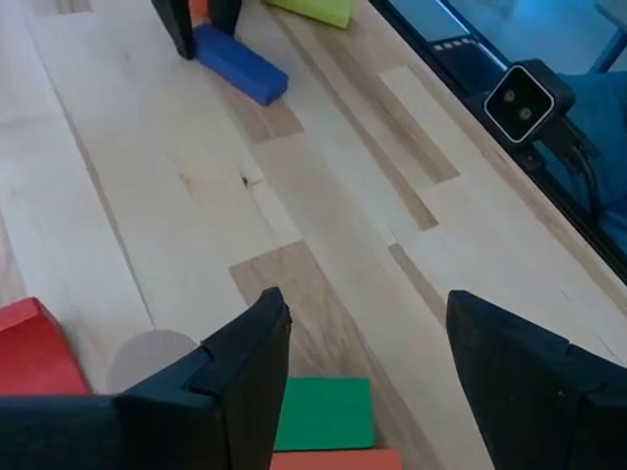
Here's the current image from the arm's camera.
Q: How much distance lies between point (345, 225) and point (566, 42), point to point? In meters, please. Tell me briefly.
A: Point (345, 225) and point (566, 42) are 2.415 meters apart.
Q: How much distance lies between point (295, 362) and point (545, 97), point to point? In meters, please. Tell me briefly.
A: Point (295, 362) and point (545, 97) are 0.240 meters apart.
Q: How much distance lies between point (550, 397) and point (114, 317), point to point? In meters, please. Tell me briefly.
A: Point (550, 397) and point (114, 317) are 0.189 meters apart.
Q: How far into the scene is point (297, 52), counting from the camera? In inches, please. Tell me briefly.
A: The distance from the camera to point (297, 52) is 13.1 inches.
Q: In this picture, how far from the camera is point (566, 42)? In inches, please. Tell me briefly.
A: The range from the camera to point (566, 42) is 81.8 inches.
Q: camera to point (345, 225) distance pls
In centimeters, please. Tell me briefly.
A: The depth of point (345, 225) is 25.5 centimeters.
